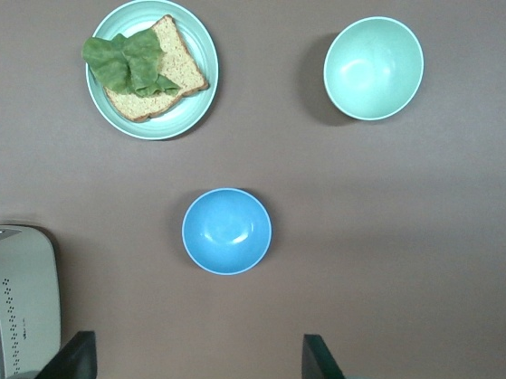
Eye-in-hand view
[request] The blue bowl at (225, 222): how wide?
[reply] 0.138 m
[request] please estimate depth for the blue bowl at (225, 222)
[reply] 0.576 m
